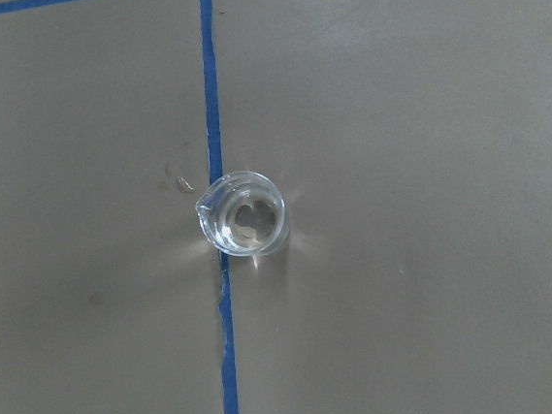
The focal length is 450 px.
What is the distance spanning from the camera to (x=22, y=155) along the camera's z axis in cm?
35.0

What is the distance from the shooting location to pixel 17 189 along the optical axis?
13.65 inches

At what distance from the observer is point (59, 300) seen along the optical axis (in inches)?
12.99

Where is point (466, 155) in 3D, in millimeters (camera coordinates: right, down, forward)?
(130, -35, 306)

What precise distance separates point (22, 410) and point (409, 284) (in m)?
0.29

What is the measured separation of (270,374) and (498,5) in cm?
30.4

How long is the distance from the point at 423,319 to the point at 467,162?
11.0 centimetres

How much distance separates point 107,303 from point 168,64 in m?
0.18

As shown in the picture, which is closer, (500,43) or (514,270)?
(514,270)

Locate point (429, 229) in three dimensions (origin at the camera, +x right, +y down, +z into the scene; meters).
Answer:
(0.103, 0.015, 0.303)

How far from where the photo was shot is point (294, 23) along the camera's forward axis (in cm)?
33.5

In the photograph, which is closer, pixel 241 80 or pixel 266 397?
pixel 266 397

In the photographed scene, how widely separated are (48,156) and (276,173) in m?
0.18

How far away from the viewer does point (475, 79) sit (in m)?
0.31

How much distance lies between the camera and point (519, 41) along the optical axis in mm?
312

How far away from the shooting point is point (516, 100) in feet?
1.01

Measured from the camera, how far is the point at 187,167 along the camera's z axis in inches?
13.03

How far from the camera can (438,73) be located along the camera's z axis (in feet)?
1.04

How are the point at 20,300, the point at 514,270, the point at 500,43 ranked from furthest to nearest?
the point at 20,300 > the point at 500,43 > the point at 514,270

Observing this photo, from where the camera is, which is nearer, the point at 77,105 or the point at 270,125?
the point at 270,125

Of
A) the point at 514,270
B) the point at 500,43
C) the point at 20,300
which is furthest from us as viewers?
the point at 20,300

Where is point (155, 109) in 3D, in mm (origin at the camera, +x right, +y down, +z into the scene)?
(-91, -75, 341)

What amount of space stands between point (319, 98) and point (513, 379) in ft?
0.74
